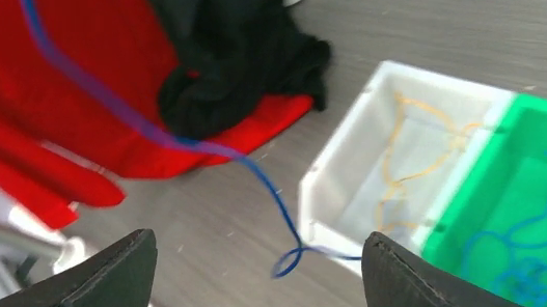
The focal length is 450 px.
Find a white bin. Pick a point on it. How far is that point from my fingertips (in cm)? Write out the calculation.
Where the fingertips would meet: pixel (255, 241), depth ≈ 14.9 cm
White bin: pixel (345, 187), depth ≈ 43.8 cm
Forward = object depth − fingertip depth = 43.8 − 14.9 = 28.9 cm
Right of the fingertips ≈ 8.2 cm
Down from the fingertips ≈ -1.8 cm
Total distance = √(forward² + right² + down²) = √(28.9² + 8.2² + (-1.8)²) = 30.1 cm
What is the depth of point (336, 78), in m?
0.538
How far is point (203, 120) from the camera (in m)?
0.523
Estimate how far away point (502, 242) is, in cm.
37.2
